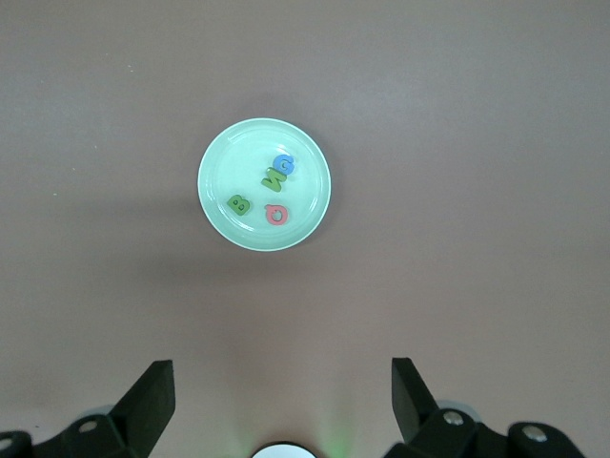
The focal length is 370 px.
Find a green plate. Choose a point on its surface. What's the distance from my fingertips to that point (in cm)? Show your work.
Where the fingertips would meet: pixel (282, 364), depth ≈ 16.4 cm
Green plate: pixel (263, 183), depth ≈ 56.9 cm
Forward = object depth - fingertip depth = 56.9 - 16.4 = 40.5 cm
Right of the fingertips ≈ -5.6 cm
Down from the fingertips ≈ -13.2 cm
Straight-line distance = sqrt(forward^2 + right^2 + down^2) = sqrt(40.5^2 + (-5.6)^2 + (-13.2)^2) = 43.0 cm
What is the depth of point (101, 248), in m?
0.600
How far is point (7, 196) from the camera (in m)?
0.582
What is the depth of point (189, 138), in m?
0.559
